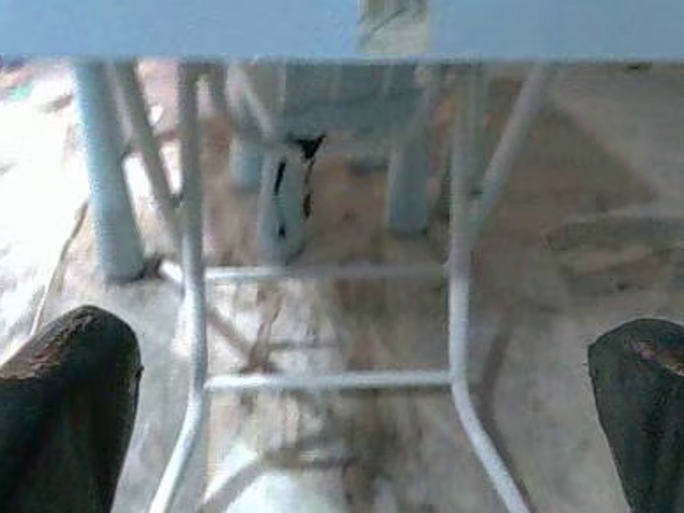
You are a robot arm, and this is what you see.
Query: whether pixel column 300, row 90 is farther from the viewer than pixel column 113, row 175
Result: No.
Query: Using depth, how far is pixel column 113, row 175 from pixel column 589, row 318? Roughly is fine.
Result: 0.81 metres.
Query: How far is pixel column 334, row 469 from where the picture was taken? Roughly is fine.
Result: 0.96 metres.
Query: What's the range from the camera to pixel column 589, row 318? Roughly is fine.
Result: 1.19 metres.
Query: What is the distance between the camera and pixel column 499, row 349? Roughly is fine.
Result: 1.13 metres.
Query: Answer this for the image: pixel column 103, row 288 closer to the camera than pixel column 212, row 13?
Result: No.
